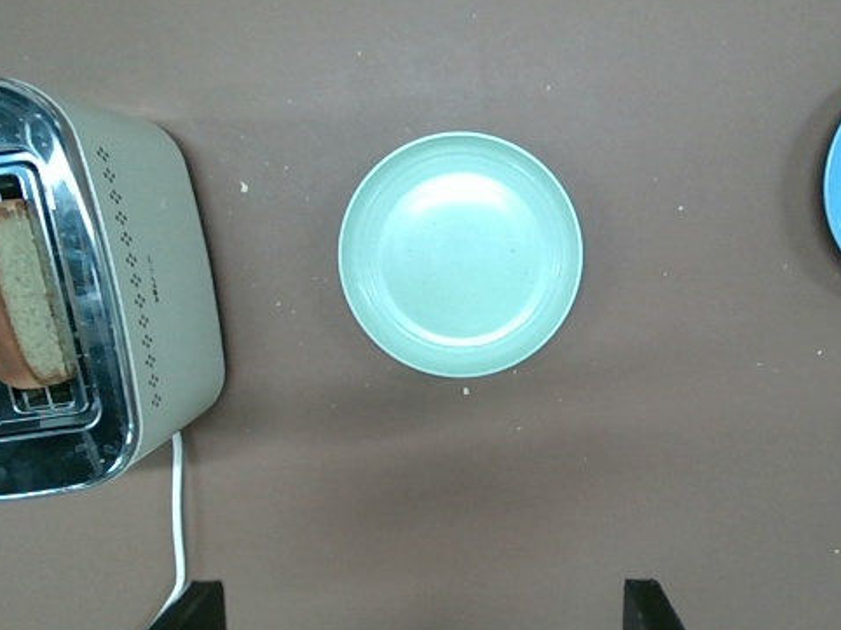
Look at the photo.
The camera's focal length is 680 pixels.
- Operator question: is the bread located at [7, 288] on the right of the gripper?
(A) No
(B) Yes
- (A)
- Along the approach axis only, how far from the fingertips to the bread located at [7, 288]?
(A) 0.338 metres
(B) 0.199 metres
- (B)
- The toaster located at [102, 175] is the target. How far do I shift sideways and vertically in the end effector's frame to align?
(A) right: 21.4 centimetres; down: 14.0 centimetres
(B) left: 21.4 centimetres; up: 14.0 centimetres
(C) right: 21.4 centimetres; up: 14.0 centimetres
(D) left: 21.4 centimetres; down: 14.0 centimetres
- (B)
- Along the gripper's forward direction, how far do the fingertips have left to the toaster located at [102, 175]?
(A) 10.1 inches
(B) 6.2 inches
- (A)
